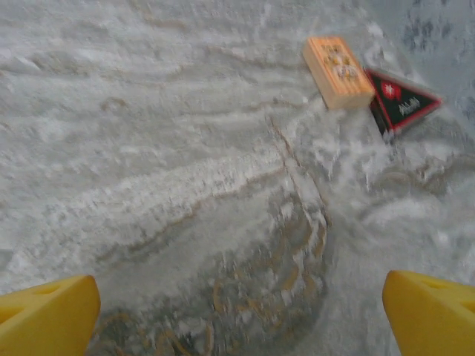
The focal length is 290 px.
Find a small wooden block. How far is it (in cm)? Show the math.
Pixel: (345, 87)
Edge pixels: (316, 83), (358, 62)
Span in pixels = √((358 - 316)² + (83 - 62)²) = 47 px
Physical span ≈ 3.3 cm
Depth = focal length · physical span / span in pixels = 290 · 3.3 / 47 = 20.4 cm
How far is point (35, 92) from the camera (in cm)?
17.2
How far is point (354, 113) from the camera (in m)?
0.198
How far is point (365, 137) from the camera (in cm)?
18.8
